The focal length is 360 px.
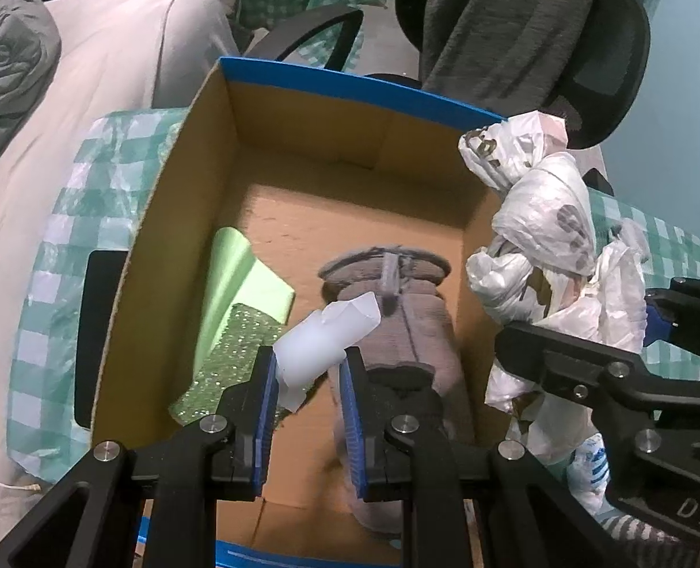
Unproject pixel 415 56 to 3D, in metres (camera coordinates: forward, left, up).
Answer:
(1.310, -0.323, 0.993)

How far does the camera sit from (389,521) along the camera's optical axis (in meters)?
0.207

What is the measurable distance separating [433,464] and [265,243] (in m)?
0.248

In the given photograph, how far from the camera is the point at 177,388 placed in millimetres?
243

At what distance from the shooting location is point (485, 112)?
217mm

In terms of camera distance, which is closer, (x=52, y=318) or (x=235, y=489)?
(x=235, y=489)

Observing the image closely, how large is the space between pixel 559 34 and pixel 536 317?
0.593m

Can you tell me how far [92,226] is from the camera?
26.6cm

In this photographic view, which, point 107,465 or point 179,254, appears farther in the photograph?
point 179,254

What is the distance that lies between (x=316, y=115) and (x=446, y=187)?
141mm

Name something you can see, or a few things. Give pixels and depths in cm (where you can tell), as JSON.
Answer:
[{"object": "bed", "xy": [89, 96], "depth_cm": 56.0}, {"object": "open cardboard box", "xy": [170, 246], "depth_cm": 20.5}, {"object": "grey-brown sock", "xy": [400, 315], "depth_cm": 24.3}, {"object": "light green sheet", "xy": [239, 280], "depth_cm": 27.1}, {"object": "black office chair", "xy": [619, 50]}]

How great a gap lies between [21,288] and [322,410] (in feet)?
2.112

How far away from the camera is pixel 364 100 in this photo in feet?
0.744

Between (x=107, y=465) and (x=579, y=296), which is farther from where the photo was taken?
(x=579, y=296)

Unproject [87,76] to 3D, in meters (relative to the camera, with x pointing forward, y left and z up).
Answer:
(0.569, 0.625, 0.509)

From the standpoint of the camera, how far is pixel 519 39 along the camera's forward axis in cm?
44.7

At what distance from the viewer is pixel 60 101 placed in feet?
1.793

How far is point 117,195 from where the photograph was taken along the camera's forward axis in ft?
0.907
